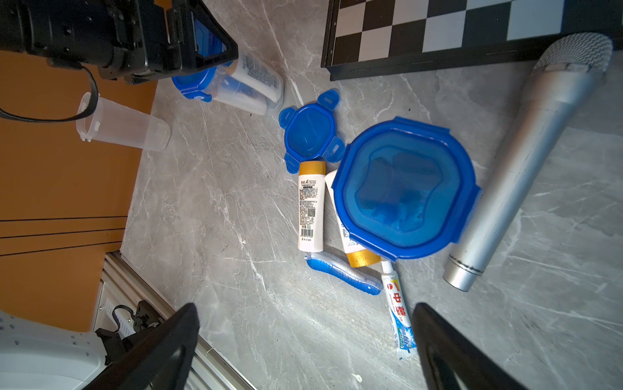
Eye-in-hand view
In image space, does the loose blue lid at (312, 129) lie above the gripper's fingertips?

Yes

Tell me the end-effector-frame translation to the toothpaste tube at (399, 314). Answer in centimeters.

Right by 10.8 centimeters; down by 14.5 centimeters; forward by 10.5 centimeters

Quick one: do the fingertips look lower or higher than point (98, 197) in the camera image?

Lower

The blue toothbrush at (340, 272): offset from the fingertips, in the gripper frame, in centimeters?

Right by 4.6 centimeters; down by 13.3 centimeters; forward by 15.3 centimeters

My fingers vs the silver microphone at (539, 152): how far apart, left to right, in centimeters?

Right by 20.7 centimeters

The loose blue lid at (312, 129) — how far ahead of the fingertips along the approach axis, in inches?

Roughly 10.6 inches

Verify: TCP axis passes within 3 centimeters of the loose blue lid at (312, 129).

Yes

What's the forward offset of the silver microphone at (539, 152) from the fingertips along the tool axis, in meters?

Roughly 0.126 meters

